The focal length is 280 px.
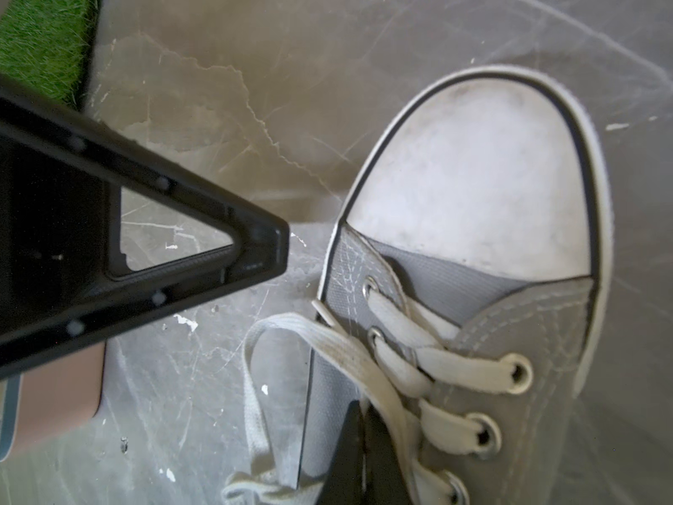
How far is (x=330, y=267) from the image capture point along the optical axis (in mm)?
110

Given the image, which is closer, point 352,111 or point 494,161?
point 494,161

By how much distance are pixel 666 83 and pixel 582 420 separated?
110 mm

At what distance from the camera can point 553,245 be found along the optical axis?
0.065 metres

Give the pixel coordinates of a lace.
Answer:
[384, 393]

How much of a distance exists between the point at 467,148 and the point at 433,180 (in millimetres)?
12

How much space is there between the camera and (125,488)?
0.202 m

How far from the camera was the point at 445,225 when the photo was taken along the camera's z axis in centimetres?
7.9

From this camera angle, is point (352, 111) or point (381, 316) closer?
point (381, 316)

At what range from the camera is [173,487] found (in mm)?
180

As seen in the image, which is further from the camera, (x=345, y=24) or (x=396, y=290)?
(x=345, y=24)

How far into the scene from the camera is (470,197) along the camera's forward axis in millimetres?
76

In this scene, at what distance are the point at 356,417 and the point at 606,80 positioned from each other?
0.138 meters

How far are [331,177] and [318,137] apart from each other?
0.024 metres

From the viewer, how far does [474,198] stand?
7.5 cm

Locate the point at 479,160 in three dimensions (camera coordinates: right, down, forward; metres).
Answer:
(0.040, -0.024, 0.075)

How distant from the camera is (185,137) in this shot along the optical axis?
210 millimetres

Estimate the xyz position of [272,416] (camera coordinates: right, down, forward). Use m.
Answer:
(-0.032, 0.080, 0.150)
